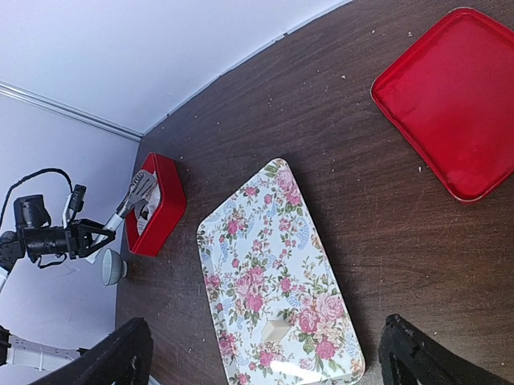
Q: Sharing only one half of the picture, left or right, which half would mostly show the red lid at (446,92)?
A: right
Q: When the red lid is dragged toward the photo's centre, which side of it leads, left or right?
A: left
